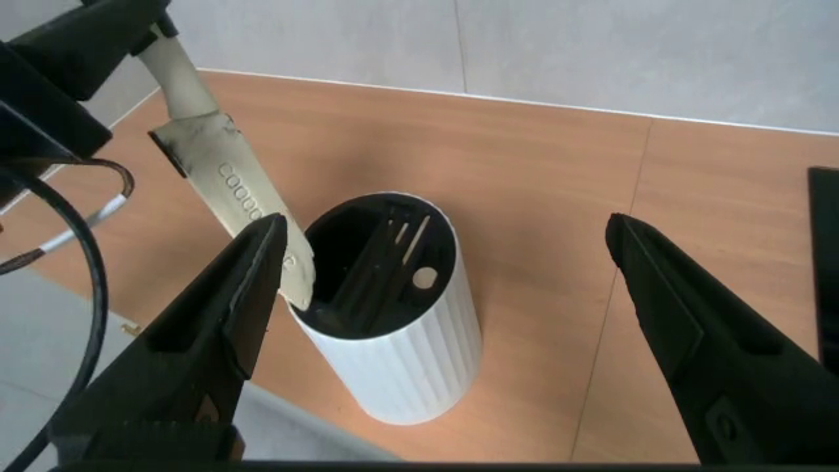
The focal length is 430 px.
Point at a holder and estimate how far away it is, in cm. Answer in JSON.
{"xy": [399, 348], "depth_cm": 34.1}
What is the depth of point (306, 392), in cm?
50.9
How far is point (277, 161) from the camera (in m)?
0.84
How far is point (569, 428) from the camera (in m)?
0.43
